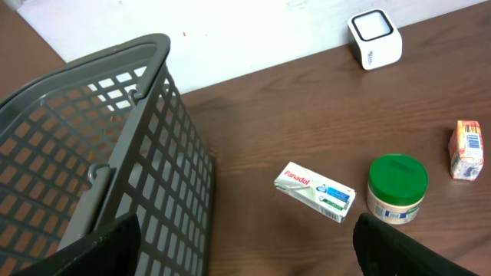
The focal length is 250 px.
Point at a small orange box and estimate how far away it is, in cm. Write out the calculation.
Location: (466, 149)
Edges: (466, 120), (466, 180)
Size in pixels = 180 - 120 = 60 px
Physical size ~ 8.7 cm
Distance = focal length * physical size / size in pixels = 250 * 8.7 / 60 = 36.2 cm
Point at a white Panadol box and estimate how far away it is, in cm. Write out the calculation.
Location: (314, 191)
Edges: (280, 173), (349, 207)
Size in pixels = sqrt((349 - 280)**2 + (207 - 173)**2) = 77 px
Physical size ~ 12.3 cm
Distance = focal length * physical size / size in pixels = 250 * 12.3 / 77 = 39.9 cm
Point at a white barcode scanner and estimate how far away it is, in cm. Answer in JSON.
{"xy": [374, 37], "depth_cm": 54.8}
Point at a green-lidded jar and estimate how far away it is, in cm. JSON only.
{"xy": [396, 188], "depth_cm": 30.2}
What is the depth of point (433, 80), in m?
0.500
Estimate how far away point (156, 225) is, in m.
0.257
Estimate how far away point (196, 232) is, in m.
0.353
